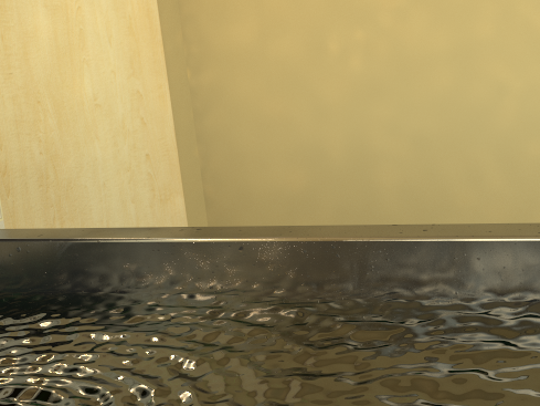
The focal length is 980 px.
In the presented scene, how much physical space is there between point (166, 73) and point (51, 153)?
2.78ft

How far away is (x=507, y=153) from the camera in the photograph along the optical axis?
404 cm

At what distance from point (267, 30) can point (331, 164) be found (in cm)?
68

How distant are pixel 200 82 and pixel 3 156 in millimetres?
1251

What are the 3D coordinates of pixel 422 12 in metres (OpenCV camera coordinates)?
(0.65, -0.81, 4.09)

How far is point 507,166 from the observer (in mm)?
4056

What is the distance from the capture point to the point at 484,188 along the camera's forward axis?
4129 millimetres

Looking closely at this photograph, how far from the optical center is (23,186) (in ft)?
12.5

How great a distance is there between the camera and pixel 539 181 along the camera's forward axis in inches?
158

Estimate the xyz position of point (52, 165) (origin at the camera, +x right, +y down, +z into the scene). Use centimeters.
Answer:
(-84, -15, 393)

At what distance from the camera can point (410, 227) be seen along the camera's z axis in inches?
70.3

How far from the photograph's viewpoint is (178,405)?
4.67ft

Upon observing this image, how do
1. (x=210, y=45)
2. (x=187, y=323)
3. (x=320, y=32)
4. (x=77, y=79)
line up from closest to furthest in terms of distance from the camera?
1. (x=187, y=323)
2. (x=77, y=79)
3. (x=320, y=32)
4. (x=210, y=45)

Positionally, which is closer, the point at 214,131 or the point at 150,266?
the point at 150,266

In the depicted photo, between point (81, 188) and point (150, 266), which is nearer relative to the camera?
point (150, 266)

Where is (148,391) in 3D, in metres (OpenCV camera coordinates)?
(-0.18, 0.27, 1.48)

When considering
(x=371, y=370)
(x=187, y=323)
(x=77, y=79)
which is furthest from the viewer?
(x=77, y=79)

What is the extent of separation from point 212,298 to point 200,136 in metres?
2.91

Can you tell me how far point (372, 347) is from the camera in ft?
5.03

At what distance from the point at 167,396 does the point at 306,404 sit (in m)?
0.22

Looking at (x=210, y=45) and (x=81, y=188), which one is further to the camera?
(x=210, y=45)

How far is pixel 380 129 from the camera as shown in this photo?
4.31 m

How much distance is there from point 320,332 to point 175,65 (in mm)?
3188
